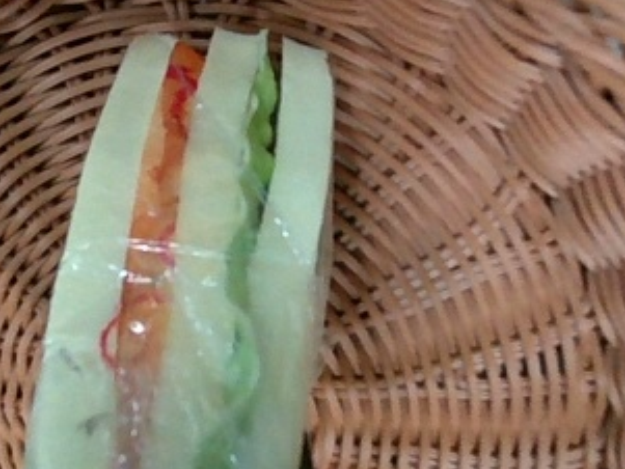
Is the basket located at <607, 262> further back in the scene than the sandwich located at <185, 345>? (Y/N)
Y.
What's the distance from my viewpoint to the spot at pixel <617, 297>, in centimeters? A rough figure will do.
Roughly 19 centimeters.
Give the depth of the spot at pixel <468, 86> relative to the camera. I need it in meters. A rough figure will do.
Roughly 0.18 meters.
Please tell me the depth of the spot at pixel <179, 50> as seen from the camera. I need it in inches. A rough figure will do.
Roughly 6 inches.
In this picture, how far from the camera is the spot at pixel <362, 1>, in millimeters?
Roughly 178 millimeters.
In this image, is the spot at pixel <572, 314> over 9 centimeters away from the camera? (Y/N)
Y.
